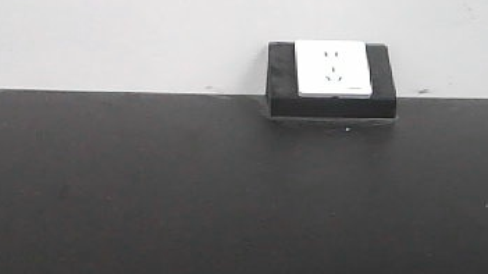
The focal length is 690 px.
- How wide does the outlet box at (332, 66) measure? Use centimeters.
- My estimate is 8.5 cm.
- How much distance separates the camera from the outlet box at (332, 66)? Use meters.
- 0.805 m, roughly.
